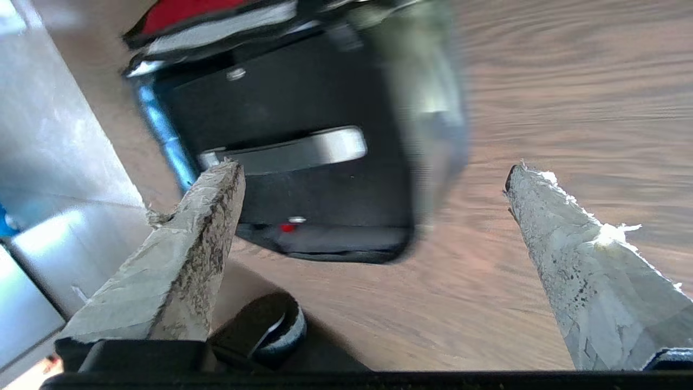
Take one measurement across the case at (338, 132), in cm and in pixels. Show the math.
Actual size ≈ 35.0 cm
Endpoints: (152, 132), (468, 132)
Apparent size = 468 − 152 = 316 px
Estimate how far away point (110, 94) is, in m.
0.678
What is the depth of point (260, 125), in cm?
32.5
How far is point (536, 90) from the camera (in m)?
0.329
